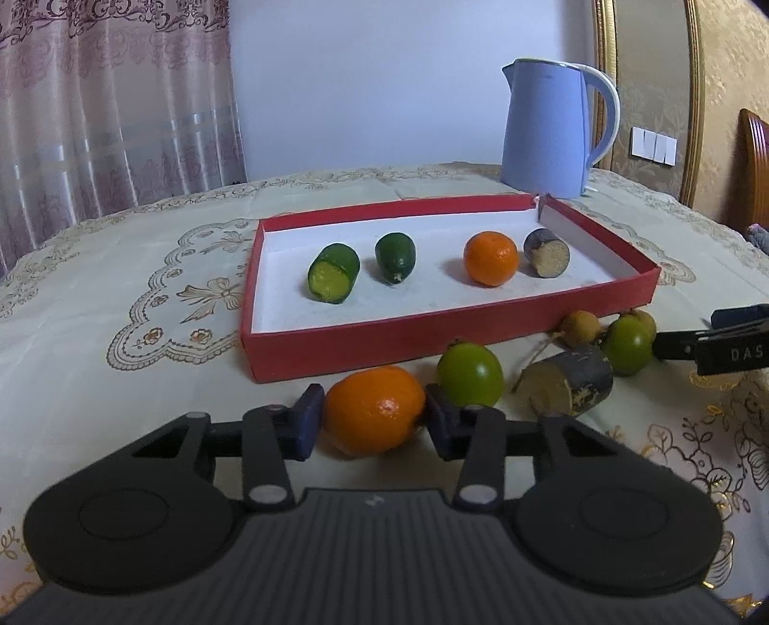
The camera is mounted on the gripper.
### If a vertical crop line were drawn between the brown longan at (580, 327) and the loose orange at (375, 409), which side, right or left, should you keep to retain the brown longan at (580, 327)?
Right

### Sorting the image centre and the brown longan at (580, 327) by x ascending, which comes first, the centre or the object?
The centre

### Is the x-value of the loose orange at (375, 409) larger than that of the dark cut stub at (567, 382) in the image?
No

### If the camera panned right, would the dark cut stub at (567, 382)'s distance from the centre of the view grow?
No

